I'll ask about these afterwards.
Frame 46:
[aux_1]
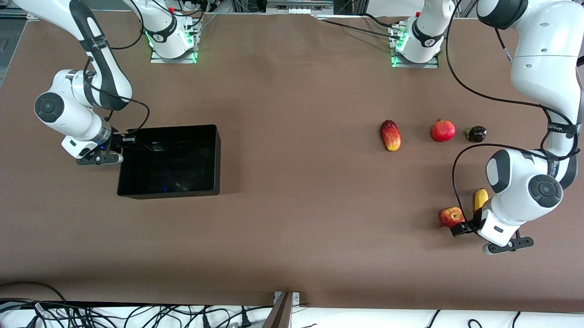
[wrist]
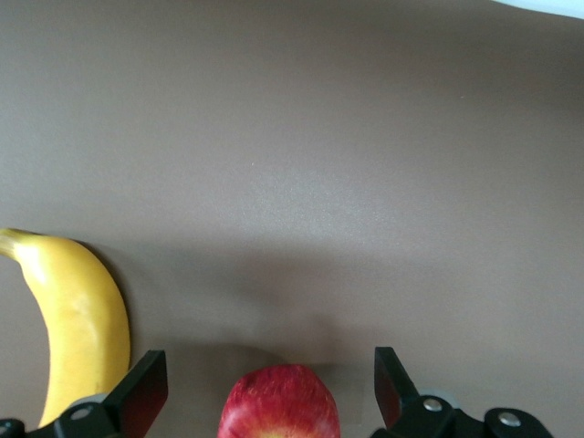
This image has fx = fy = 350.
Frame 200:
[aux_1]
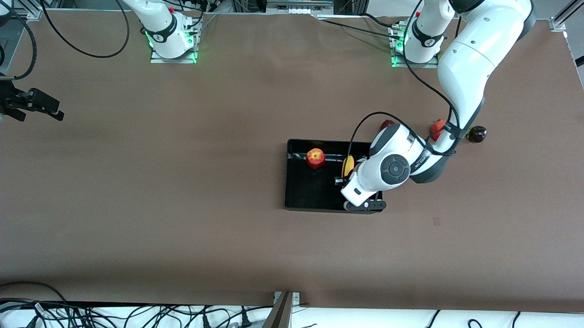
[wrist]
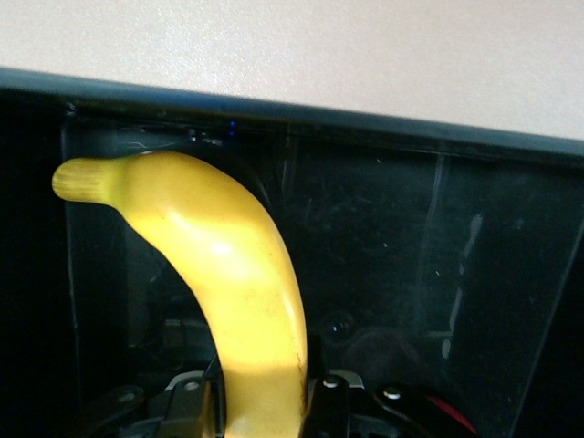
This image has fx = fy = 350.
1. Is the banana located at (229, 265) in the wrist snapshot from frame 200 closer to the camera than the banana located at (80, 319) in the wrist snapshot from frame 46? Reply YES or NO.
YES
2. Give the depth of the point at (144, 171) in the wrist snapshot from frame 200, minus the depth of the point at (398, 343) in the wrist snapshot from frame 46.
-11cm
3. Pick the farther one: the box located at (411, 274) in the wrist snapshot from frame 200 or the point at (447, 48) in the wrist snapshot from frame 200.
the box located at (411, 274) in the wrist snapshot from frame 200
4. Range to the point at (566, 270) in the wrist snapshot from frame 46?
23cm
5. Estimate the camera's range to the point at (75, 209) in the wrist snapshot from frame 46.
23cm
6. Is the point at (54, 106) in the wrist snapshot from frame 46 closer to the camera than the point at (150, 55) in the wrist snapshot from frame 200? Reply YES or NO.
NO
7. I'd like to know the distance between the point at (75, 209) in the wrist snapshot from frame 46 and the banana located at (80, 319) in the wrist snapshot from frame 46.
7cm
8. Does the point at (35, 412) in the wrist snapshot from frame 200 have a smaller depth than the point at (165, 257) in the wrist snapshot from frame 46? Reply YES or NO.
YES
